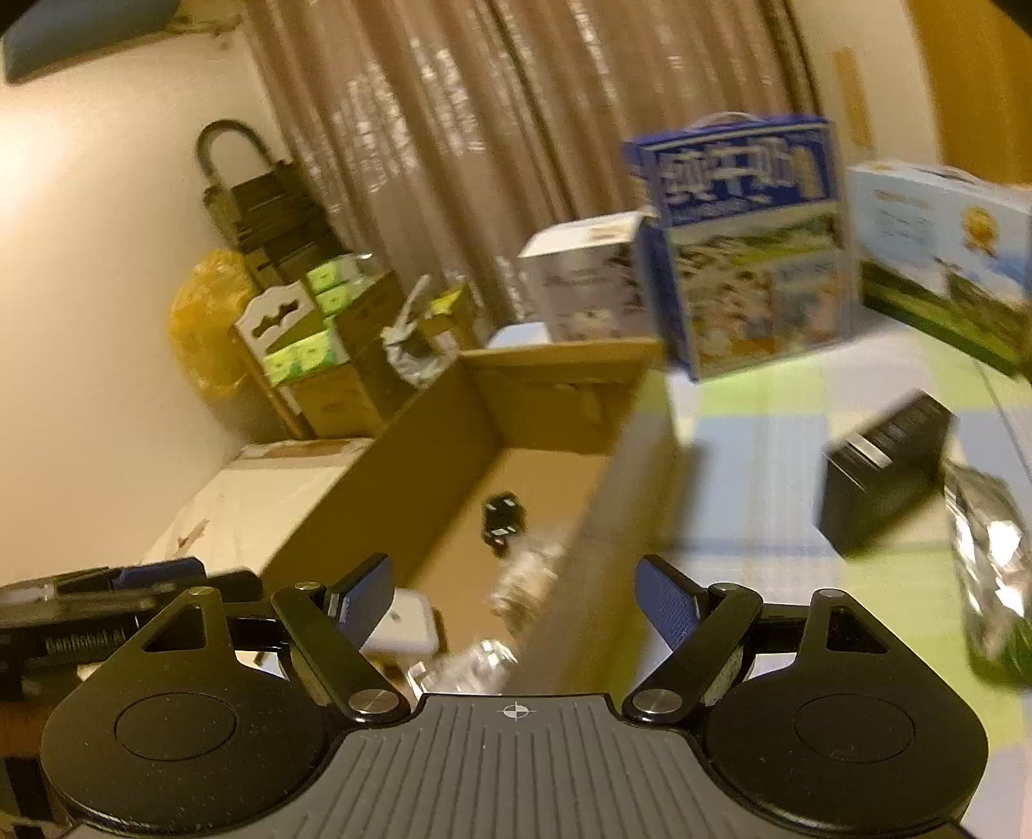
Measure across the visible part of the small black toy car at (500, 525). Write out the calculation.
Real span ≈ 4.0 cm
Edges: (481, 525), (525, 525)
Apparent span = 525 − 481 = 44 px
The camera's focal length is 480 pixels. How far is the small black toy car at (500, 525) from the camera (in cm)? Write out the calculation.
Depth = focal length × real span / apparent span = 480 × 4.0 / 44 = 43.6 cm
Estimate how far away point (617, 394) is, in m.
0.432
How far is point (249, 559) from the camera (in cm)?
105.2
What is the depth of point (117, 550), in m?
1.155
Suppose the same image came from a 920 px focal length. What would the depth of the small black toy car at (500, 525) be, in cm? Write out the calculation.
Depth = focal length × real span / apparent span = 920 × 4.0 / 44 = 83.6 cm
